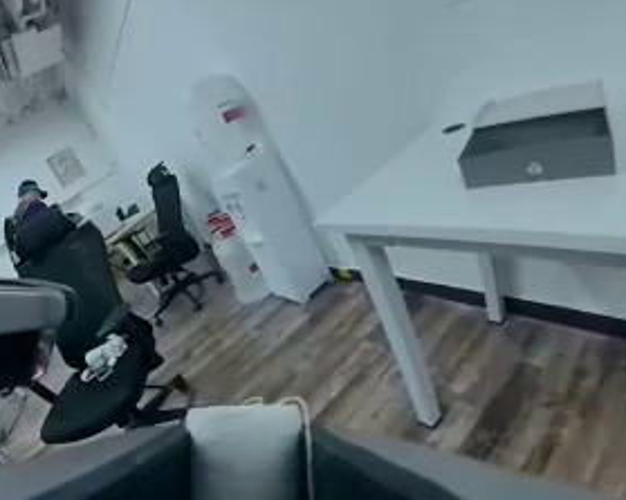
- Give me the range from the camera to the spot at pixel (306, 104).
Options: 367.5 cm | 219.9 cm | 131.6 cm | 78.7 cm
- 131.6 cm
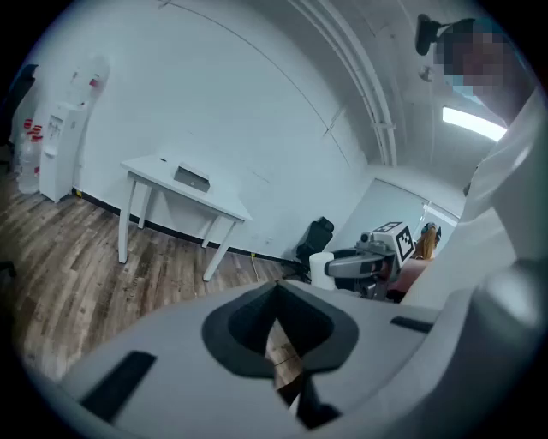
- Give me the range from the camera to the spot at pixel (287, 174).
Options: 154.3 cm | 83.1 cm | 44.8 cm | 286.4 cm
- 154.3 cm
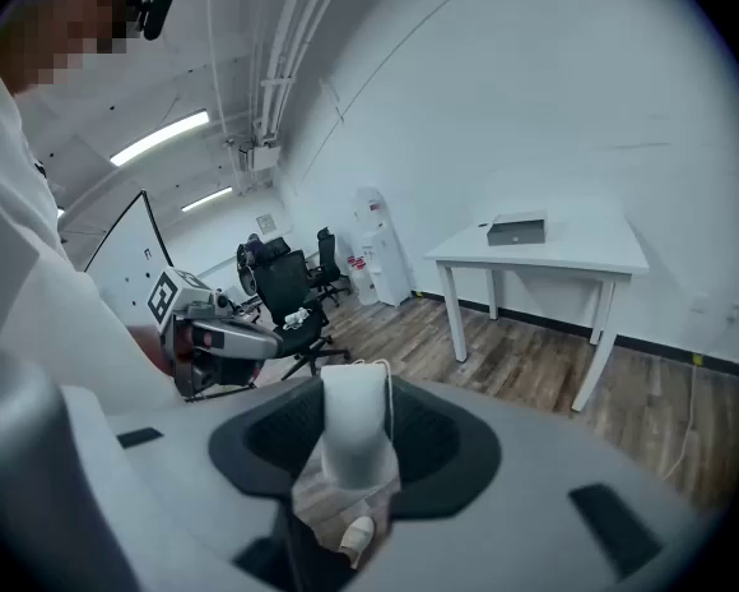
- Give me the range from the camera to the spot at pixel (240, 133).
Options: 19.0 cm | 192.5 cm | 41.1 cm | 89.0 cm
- 192.5 cm
